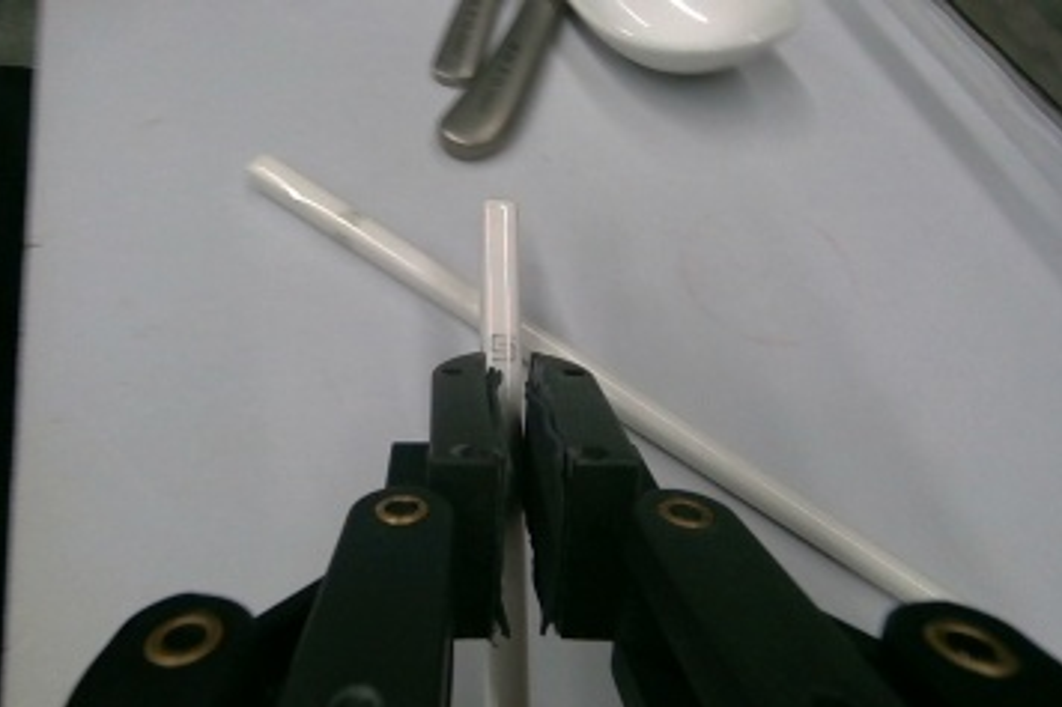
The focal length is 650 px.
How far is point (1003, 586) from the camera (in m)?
0.116
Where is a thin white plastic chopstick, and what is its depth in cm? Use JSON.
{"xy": [302, 198], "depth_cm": 15.8}
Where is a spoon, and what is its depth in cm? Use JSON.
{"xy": [681, 37], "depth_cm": 16.3}
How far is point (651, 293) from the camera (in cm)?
14.6
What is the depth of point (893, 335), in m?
0.140
